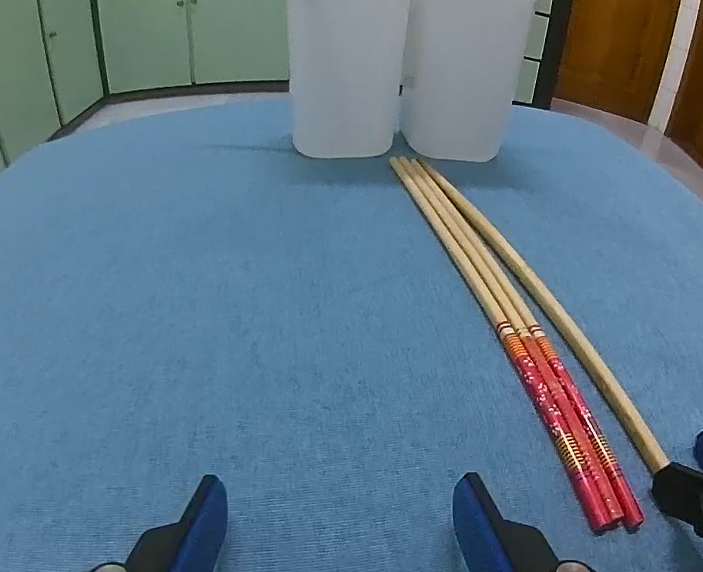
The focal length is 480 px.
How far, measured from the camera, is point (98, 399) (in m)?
0.141

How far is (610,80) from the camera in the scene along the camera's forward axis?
228.6 centimetres

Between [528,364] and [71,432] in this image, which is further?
[528,364]

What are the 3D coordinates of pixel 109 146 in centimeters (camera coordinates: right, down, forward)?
(-17.2, -10.7, 30.2)

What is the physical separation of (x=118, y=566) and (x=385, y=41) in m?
0.259

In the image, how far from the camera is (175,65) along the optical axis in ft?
6.241

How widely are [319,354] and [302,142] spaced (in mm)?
162

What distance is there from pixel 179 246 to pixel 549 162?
10.09 inches

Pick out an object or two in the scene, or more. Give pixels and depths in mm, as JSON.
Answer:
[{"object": "blue tablecloth", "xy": [186, 337], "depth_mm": 165}, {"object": "plain bamboo chopstick", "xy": [556, 314], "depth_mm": 182}]

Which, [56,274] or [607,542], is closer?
[607,542]

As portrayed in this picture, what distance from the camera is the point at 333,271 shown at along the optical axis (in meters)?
0.198

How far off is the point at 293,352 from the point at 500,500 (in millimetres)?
84

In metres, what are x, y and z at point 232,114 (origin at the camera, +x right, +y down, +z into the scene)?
(-0.090, -0.135, 0.344)

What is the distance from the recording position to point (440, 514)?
120 millimetres

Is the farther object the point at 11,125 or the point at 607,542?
the point at 11,125

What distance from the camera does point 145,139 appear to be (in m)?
0.308

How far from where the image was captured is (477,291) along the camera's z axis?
0.620ft

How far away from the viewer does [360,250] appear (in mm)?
211
